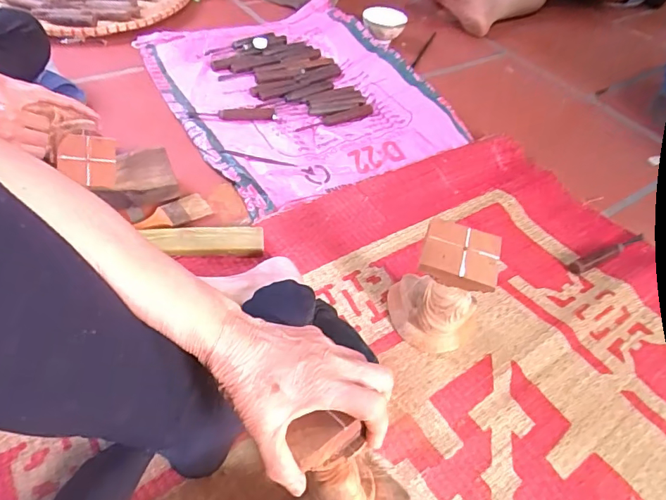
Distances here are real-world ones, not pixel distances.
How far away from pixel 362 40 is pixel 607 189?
58.5 cm

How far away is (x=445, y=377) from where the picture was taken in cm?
57.0

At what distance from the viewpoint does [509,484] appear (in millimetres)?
497

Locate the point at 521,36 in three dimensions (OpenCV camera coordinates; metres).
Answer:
(0.476, -0.538, 1.189)

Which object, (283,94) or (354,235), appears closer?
(354,235)

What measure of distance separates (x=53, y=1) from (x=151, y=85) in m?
0.41

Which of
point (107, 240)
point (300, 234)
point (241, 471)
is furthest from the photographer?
point (300, 234)

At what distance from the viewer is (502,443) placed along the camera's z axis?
0.52 meters

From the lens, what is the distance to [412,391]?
1.823 ft

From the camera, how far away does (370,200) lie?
75.0cm

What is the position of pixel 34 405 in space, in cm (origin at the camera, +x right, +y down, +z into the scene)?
(-15.9, 8.3, 25.1)

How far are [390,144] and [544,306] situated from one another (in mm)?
380

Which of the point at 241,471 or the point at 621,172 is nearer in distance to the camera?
the point at 241,471

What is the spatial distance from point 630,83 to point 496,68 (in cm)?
30.3

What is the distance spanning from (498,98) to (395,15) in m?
0.32

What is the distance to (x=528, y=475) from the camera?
0.50 m

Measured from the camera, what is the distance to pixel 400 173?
2.619 feet

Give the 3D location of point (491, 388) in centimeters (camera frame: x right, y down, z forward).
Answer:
(19.0, 16.6, 56.5)

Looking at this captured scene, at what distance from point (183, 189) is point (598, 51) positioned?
1210 millimetres

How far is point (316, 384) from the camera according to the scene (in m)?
0.33

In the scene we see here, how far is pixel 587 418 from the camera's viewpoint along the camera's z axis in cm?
55.0

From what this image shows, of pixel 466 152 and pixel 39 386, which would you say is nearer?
pixel 39 386

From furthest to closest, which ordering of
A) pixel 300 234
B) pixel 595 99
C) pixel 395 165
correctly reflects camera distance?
pixel 595 99 → pixel 395 165 → pixel 300 234
